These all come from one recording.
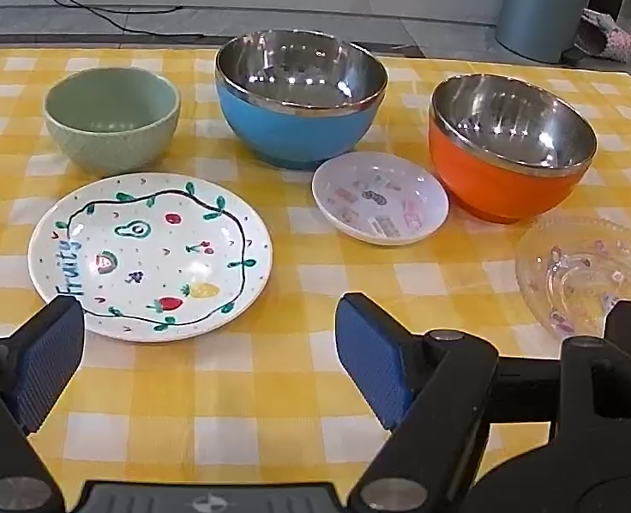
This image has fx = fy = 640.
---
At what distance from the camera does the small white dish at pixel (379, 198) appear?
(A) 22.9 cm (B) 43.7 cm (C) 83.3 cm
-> (B)
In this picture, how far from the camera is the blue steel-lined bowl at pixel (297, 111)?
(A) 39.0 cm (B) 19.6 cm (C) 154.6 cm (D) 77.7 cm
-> (A)
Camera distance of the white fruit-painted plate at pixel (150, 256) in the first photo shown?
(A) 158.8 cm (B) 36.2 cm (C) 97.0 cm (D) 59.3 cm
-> (B)
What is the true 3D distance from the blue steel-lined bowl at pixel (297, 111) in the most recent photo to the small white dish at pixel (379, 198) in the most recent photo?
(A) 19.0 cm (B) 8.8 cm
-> (B)
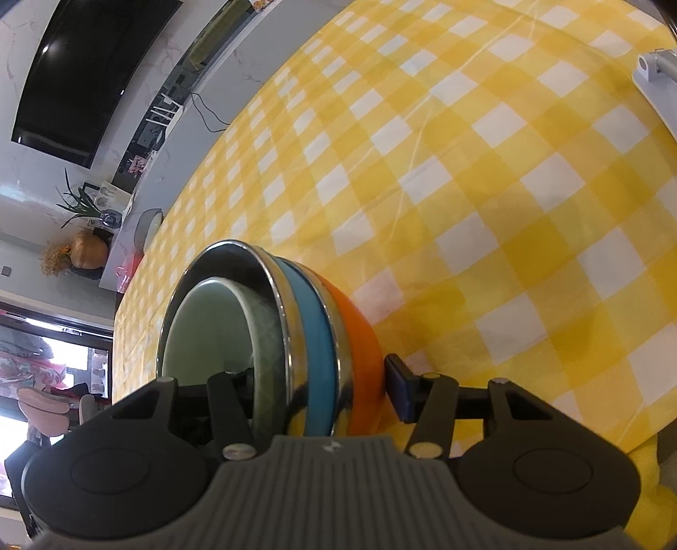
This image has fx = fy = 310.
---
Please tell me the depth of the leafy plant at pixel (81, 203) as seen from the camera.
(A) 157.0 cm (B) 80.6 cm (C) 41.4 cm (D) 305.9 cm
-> (A)
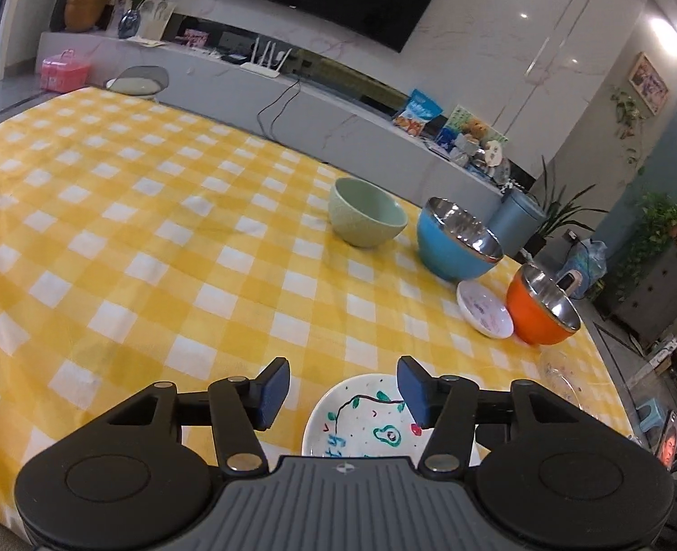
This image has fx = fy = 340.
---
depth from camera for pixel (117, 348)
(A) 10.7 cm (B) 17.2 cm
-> (B)
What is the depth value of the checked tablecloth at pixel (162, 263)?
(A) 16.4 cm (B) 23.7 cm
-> (B)
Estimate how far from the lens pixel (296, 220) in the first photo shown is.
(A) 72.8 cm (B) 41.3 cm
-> (B)
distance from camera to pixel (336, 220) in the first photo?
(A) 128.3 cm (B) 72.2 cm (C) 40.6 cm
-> (C)
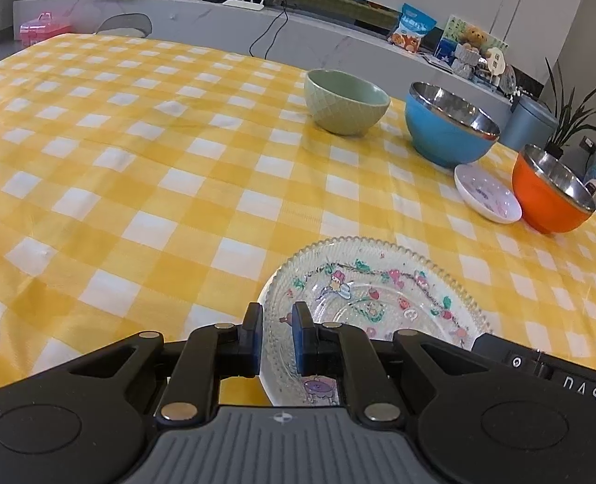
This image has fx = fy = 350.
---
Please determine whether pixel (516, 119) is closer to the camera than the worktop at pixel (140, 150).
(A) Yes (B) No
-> (B)
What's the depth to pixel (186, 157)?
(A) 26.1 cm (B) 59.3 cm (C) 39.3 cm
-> (A)
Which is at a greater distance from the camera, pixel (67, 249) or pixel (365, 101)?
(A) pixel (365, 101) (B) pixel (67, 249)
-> (A)
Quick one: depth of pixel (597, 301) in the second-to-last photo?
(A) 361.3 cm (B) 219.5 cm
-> (B)
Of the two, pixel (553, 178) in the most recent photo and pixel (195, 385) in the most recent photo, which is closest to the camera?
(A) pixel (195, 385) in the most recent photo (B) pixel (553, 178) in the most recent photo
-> (A)
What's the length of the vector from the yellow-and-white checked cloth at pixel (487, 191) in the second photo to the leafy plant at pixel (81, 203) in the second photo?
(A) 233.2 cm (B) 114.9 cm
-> (A)
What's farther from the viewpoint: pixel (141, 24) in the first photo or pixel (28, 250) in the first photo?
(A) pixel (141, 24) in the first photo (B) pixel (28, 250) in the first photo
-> (A)
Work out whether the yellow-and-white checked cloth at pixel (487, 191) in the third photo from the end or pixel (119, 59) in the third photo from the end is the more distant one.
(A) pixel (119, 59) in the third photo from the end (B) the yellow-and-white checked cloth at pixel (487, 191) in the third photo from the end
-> (A)
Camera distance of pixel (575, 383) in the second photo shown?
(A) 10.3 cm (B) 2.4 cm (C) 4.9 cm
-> (A)
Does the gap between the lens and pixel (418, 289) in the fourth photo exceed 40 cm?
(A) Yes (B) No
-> (B)
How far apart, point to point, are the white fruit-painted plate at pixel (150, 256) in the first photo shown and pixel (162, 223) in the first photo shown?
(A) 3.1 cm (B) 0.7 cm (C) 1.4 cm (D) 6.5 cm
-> (A)
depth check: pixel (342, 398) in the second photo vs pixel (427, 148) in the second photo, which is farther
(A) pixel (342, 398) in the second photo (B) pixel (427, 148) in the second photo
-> (B)
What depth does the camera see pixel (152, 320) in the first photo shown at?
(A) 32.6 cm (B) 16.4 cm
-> (A)
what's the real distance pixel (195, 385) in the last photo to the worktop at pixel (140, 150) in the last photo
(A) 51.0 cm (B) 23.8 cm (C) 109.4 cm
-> (B)
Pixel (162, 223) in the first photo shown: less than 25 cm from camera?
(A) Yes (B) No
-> (B)
